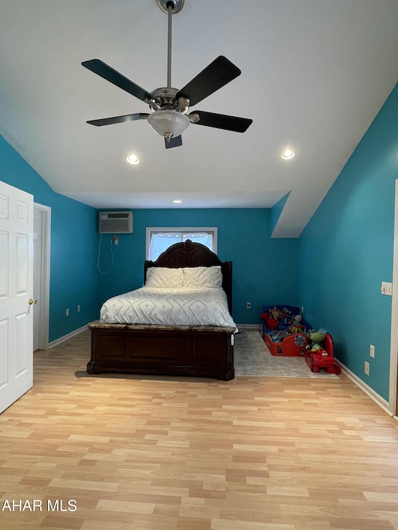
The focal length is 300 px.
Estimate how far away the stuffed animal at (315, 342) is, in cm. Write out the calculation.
Opposite edges: (314, 330), (314, 352)
Real size: about 26.7 cm
Size in pixels = 352 - 330 = 22 px
Depth = focal length * real size / size in pixels = 300 * 26.7 / 22 = 364.1 cm
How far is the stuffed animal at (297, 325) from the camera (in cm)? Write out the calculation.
Opposite edges: (296, 314), (296, 333)
Real size: about 29.1 cm
Size in pixels = 333 - 314 = 19 px
Depth = focal length * real size / size in pixels = 300 * 29.1 / 19 = 459.5 cm
